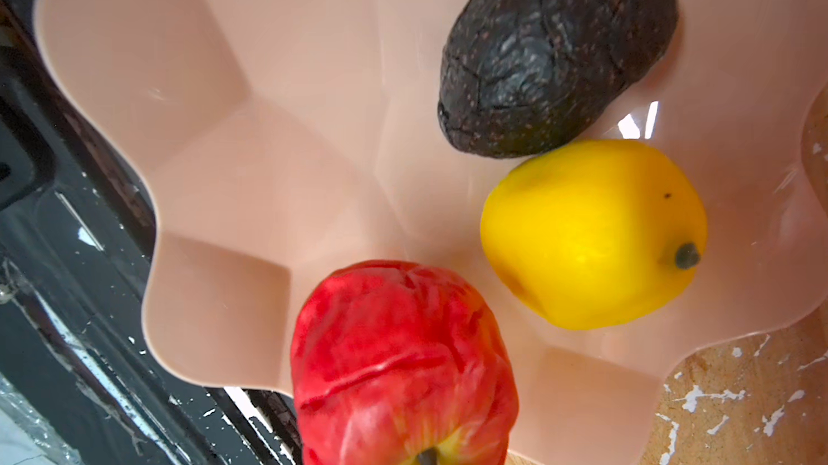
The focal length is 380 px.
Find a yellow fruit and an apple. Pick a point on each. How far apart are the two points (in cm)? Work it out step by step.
Yellow fruit: pixel (593, 220), depth ≈ 10.3 cm
Apple: pixel (401, 366), depth ≈ 9.0 cm
Gap in the image plane ≈ 6.3 cm
Depth gap = 10.3 - 9.0 = 1.3 cm
Straight-line distance = √(gap in the image plane² + depth gap²) = √(6.3² + 1.3²) = 6.4 cm
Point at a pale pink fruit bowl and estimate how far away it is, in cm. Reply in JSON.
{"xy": [256, 77], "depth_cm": 14.5}
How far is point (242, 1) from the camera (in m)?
0.128
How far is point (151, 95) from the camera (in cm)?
12.3
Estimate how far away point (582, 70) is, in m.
0.114
